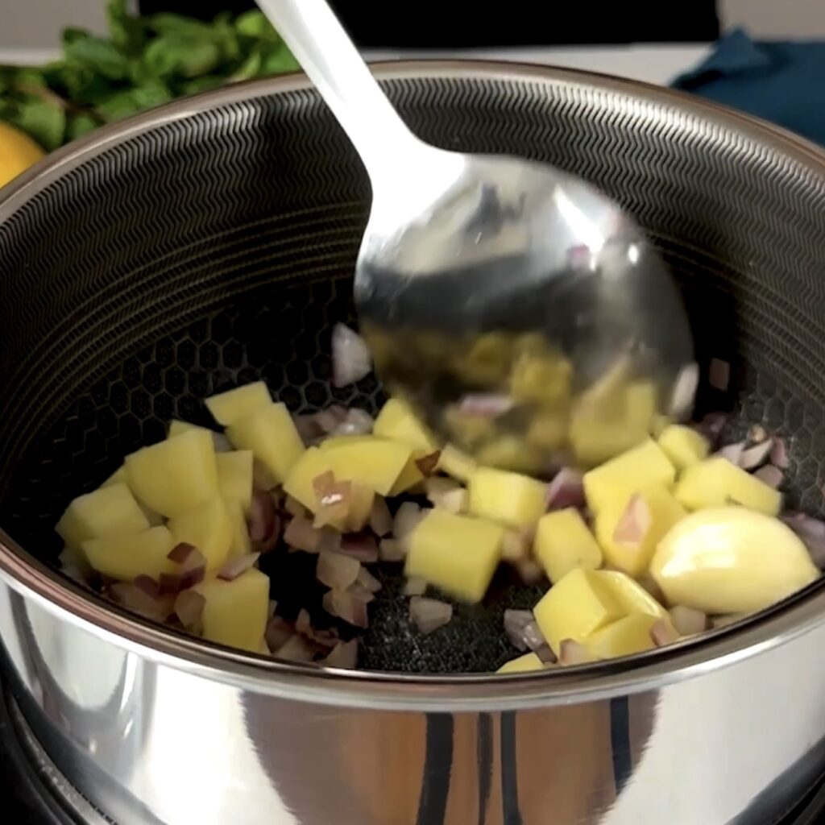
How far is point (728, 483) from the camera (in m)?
0.280
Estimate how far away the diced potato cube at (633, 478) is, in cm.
28.1
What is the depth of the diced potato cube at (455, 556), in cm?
27.9
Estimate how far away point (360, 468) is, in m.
0.292
